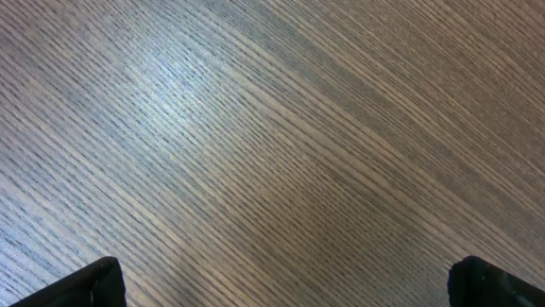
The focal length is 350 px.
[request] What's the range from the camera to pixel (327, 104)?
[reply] 156 millimeters
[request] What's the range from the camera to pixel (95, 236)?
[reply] 147 millimeters
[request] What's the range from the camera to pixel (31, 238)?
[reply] 146 millimeters
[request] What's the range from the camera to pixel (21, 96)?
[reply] 149 millimeters
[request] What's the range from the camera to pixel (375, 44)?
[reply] 159 millimeters
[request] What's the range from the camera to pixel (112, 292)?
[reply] 93 millimeters
